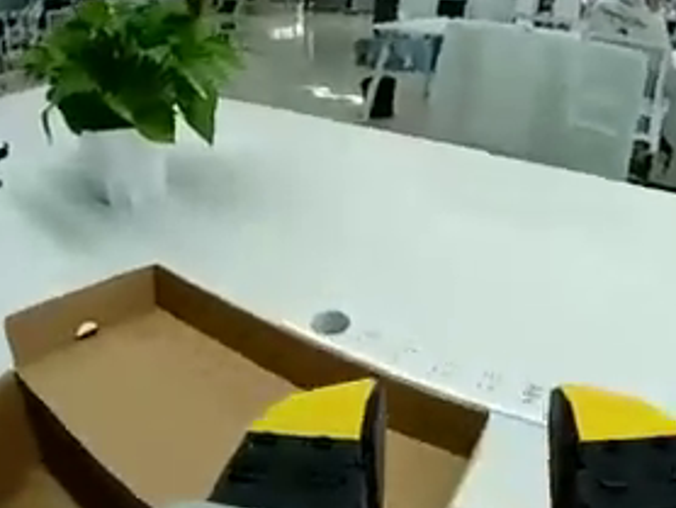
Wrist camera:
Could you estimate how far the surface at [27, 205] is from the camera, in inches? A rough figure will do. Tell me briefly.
The distance between the lens and the surface at [27, 205] is 30 inches.
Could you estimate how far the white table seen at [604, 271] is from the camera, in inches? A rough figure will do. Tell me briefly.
The distance between the lens and the white table seen at [604, 271] is 23 inches.
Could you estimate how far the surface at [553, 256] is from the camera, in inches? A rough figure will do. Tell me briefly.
The distance between the lens and the surface at [553, 256] is 25 inches.
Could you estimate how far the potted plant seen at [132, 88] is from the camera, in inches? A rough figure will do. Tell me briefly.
The distance between the lens and the potted plant seen at [132, 88] is 26 inches.
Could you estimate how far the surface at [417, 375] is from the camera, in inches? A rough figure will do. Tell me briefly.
The distance between the lens and the surface at [417, 375] is 18 inches.
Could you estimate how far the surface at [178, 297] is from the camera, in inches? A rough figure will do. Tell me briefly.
The distance between the lens and the surface at [178, 297] is 17 inches.
